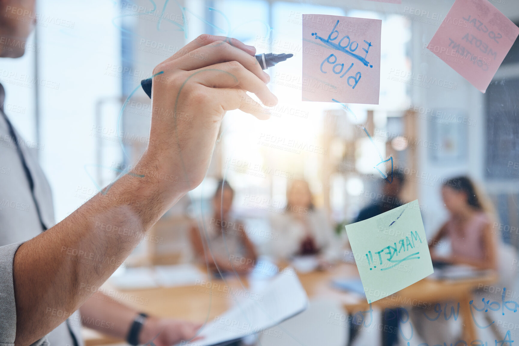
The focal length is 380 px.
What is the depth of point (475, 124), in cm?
39.1
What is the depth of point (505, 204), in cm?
39.8
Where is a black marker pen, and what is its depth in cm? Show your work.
Location: (259, 57)
Edge pixels: (142, 87), (293, 55)
Span in pixels = sqrt((293 - 142)^2 + (87 - 55)^2) = 154 px
Real span ≈ 13.6 cm
Distance = focal length * real span / span in pixels = 380 * 13.6 / 154 = 33.6 cm
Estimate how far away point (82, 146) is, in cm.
44.7
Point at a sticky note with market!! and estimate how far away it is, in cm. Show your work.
Location: (391, 250)
Edge pixels: (373, 301), (406, 204)
Span in pixels = sqrt((406 - 373)^2 + (301 - 204)^2) = 102 px
Real span ≈ 9.6 cm
Distance = focal length * real span / span in pixels = 380 * 9.6 / 102 = 35.8 cm
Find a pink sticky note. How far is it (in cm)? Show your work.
Location: (341, 59)
Edge pixels: (330, 15), (350, 102)
Span in pixels = sqrt((350 - 330)^2 + (102 - 15)^2) = 89 px
Real span ≈ 8.1 cm
Distance = focal length * real span / span in pixels = 380 * 8.1 / 89 = 34.6 cm
